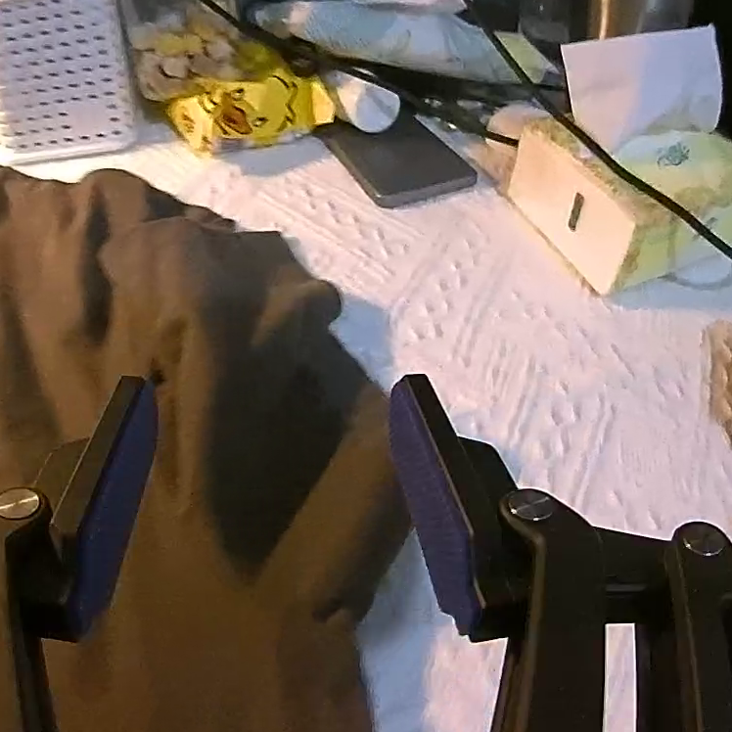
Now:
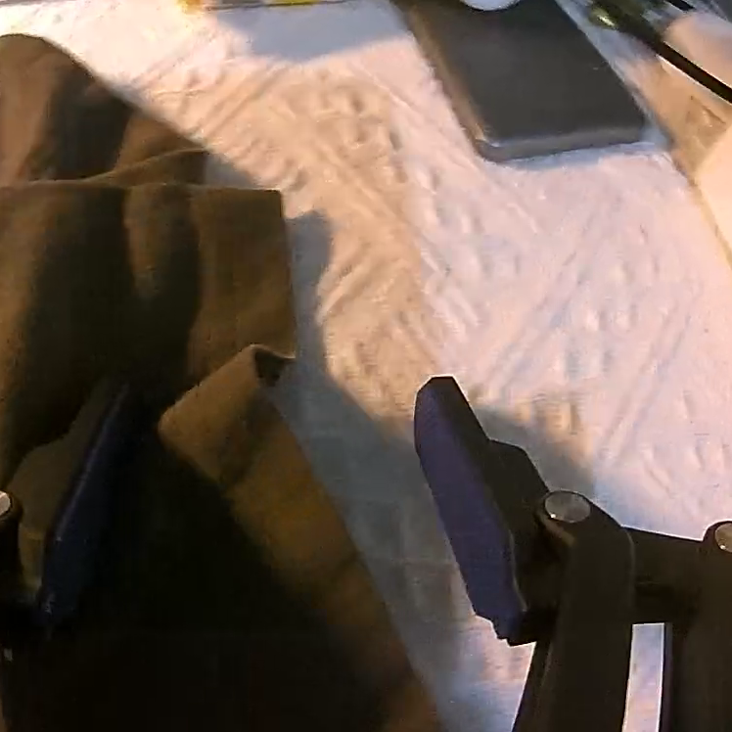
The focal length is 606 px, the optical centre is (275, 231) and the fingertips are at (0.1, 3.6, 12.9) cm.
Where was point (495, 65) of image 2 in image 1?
[385, 160]
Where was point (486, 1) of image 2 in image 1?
[374, 127]
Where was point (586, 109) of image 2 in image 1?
[441, 174]
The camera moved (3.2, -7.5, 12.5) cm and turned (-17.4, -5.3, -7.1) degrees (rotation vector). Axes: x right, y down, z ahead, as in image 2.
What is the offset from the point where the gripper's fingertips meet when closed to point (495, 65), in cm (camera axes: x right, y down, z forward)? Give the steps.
In image 1: (385, 160)
Lens distortion: too large to triangulate
Depth by eye: about 17.9 cm
Right of the camera: about 7.0 cm
Down from the camera: about -5.3 cm
From the fingertips = (right, down, depth) - fingertips = (7.0, -5.3, 17.9) - (0.1, 3.6, 12.9) = (6.9, -8.9, 5.0) cm
If I closed now, would that point be between the fingertips? no
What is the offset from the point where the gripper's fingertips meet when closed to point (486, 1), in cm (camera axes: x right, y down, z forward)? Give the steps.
In image 1: (374, 127)
Lens distortion: too large to triangulate
Depth by eye: about 18.4 cm
Right of the camera: about 7.1 cm
Down from the camera: about -7.7 cm
From the fingertips = (right, down, depth) - fingertips = (7.1, -7.7, 18.4) - (0.1, 3.6, 12.9) = (7.0, -11.3, 5.5) cm
If I closed now, would that point be between the fingertips? no
